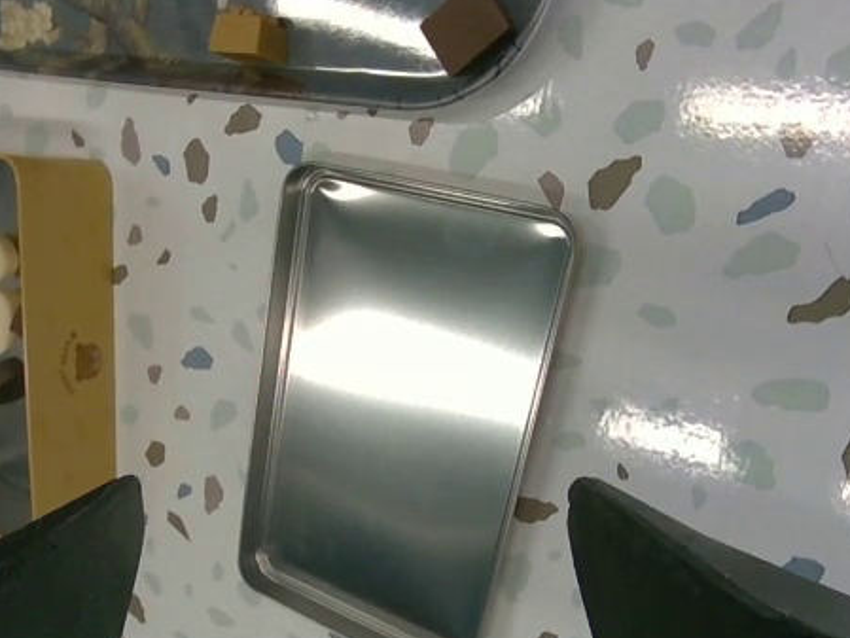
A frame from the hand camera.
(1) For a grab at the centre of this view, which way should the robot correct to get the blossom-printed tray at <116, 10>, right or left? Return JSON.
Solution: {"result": "left"}
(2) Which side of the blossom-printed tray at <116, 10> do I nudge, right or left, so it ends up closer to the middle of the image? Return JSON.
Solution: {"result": "left"}
